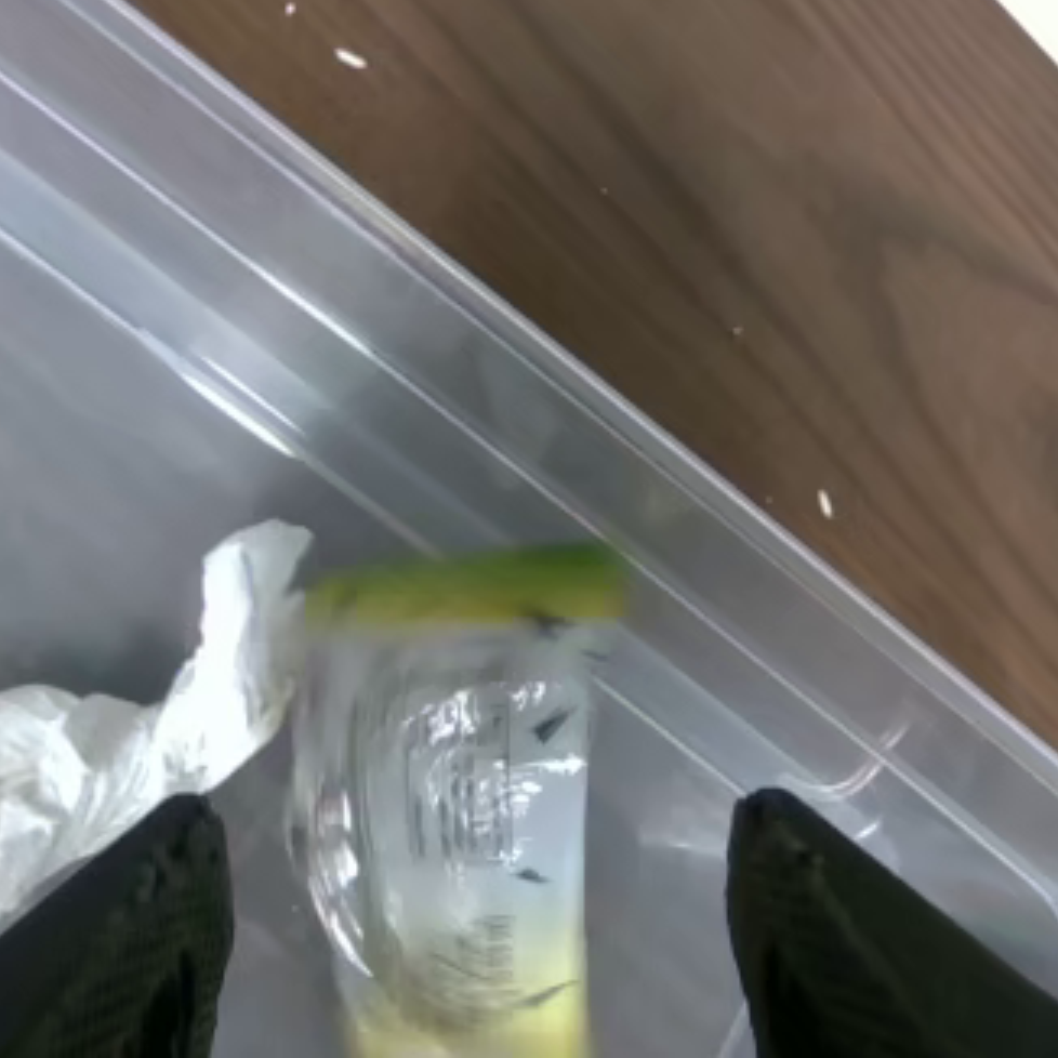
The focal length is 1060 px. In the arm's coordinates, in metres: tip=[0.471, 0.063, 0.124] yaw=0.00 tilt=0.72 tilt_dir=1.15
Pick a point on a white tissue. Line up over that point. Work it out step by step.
White tissue: pixel (11, 783)
Where the gripper would land: (265, 757)
Gap right in the picture ≈ -0.043 m
Gap up in the picture ≈ -0.003 m
Picture right, in the arm's axes = (cos(yaw), sin(yaw)) = (cos(0.00), sin(0.00)) = (1.000, 0.000)
Picture up, in the arm's axes = (-sin(yaw), cos(yaw)) = (0.000, 1.000)
Move = gap right · picture right + gap up · picture up = -0.043 · (1.000, 0.000) + (-0.003) · (0.000, 1.000) = (-0.043, -0.003) m
Target = tip + move = (0.471, 0.063) + (-0.043, -0.003) = (0.428, 0.060) m
Distance to move = √((-0.043)² + (-0.003)²) = 0.043 m
Lined up to begin with (within 0.02 m)? 0.043 ≥ 0.02, so no
